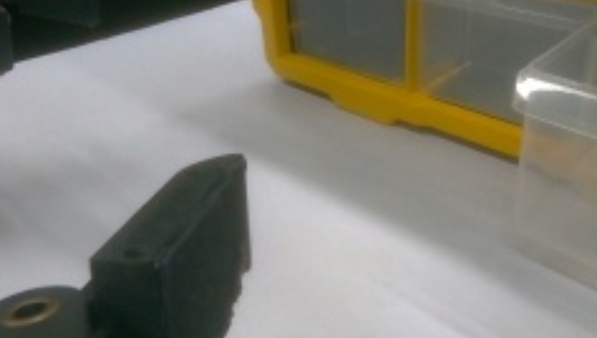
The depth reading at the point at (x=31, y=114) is 44 cm.
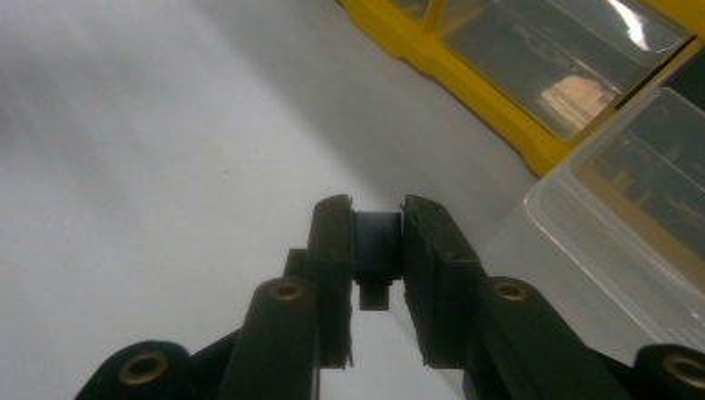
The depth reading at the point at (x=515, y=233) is 23 cm.
